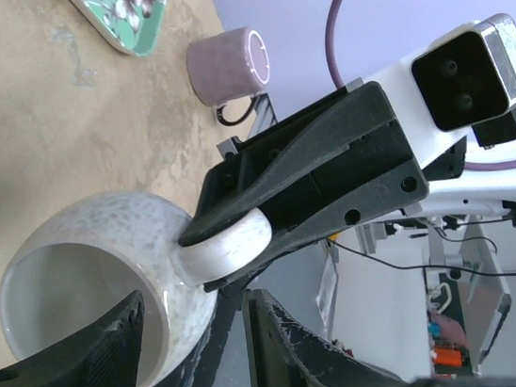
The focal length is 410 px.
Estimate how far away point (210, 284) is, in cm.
17.1
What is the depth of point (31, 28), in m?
0.32
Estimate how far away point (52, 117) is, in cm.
33.4
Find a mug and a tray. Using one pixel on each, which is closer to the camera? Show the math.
Mug: pixel (74, 272), depth: about 18.8 cm
Tray: pixel (138, 33), depth: about 44.1 cm
Depths: 18.8 < 44.1
Answer: mug
